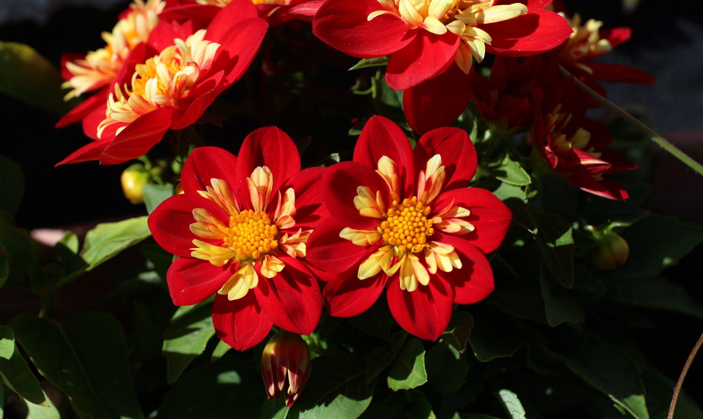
Question: Teleop here, how wide is the flower bud @ (285, 366) so I can set the jaws?
[A] 3 cm
[B] 2 cm
Answer: B

Question: how far between the green leaf @ (186, 340) and the flower bud @ (285, 366)
[A] 2 cm
[B] 9 cm
[C] 6 cm
[D] 4 cm
Answer: C

Question: How wide is the red dahlia flower @ (407, 228) from the gripper's point of view?
[A] 6 cm
[B] 12 cm
Answer: A

Question: Estimate how far the red flower petal @ (528, 33) lies from the red dahlia flower @ (407, 228) in the physical scene.
[A] 2 cm
[B] 4 cm
[C] 8 cm
Answer: C

